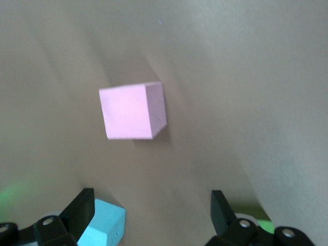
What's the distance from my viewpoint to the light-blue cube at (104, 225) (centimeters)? approx. 30.8 centimeters
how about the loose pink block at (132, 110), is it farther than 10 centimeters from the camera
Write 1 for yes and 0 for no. 1
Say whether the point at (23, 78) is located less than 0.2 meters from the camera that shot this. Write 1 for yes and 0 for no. 0
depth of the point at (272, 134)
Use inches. approx. 9.8 inches
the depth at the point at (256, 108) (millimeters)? approx. 246 millimeters
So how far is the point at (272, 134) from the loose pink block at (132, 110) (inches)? approx. 6.9 inches
